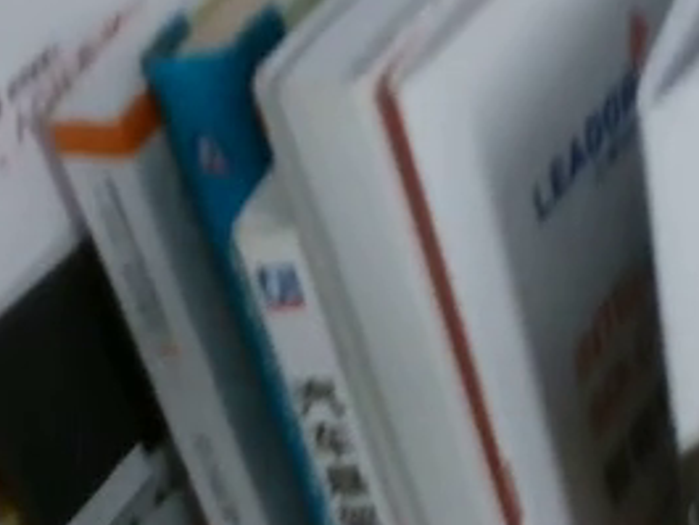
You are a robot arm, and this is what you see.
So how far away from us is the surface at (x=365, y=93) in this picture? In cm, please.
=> 20.8 cm.
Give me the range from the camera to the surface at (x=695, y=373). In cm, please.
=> 20.5 cm.
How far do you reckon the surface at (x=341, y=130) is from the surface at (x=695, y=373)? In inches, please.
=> 2.2 in.
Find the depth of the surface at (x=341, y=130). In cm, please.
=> 21.4 cm.
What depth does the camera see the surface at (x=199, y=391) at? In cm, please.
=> 31.3 cm.
